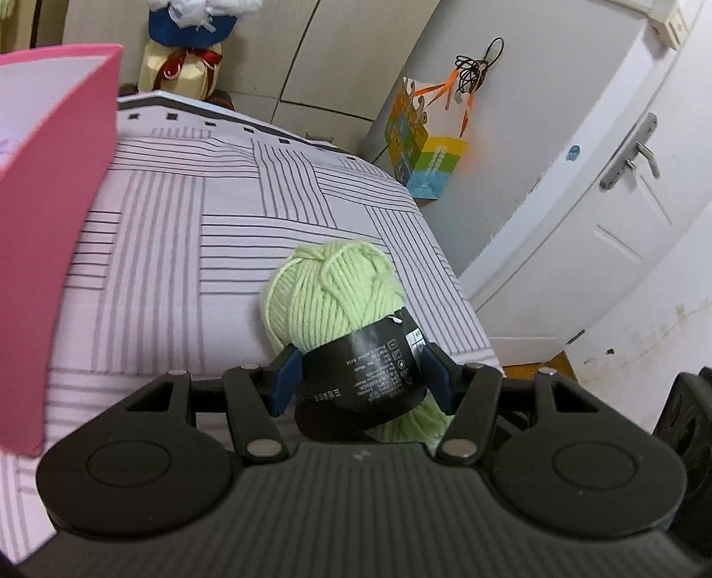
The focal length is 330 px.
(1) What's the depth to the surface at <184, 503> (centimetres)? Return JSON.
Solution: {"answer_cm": 4.1}
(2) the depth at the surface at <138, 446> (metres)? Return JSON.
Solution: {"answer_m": 0.052}
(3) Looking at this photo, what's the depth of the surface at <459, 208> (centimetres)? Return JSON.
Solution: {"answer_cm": 74.0}
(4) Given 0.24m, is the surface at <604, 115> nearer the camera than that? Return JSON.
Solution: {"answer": false}
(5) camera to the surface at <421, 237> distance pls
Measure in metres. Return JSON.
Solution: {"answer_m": 0.391}
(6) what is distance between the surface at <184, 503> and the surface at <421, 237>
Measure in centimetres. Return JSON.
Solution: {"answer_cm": 37.4}
